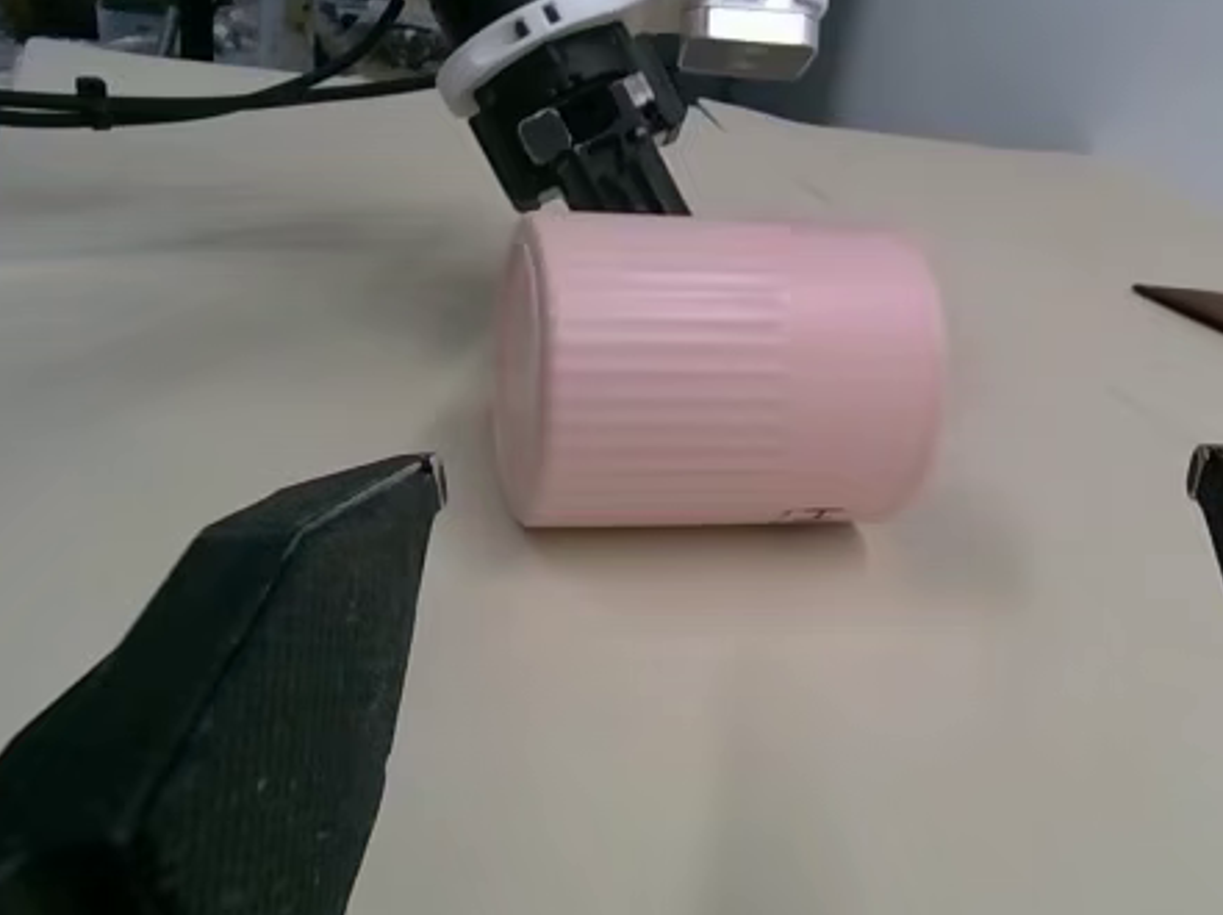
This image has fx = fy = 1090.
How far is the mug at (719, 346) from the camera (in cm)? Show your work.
Real size: about 7.2 cm
Opposite edges: (719, 223), (719, 525)
Apparent size = 525 - 223 = 302 px
Depth = focal length * real size / apparent size = 1090 * 7.2 / 302 = 26.0 cm
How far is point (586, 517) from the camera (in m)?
0.256
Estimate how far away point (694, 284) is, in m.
0.247
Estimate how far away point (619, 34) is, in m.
0.310
